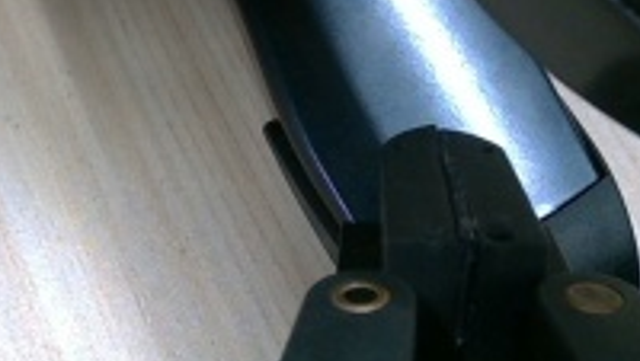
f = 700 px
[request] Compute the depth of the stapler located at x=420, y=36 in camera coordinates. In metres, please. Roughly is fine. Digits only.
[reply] 0.12
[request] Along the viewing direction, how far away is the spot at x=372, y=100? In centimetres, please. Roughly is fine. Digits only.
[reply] 12
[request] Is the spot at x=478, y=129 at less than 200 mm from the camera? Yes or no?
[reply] Yes.
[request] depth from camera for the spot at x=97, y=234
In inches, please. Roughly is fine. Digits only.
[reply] 5
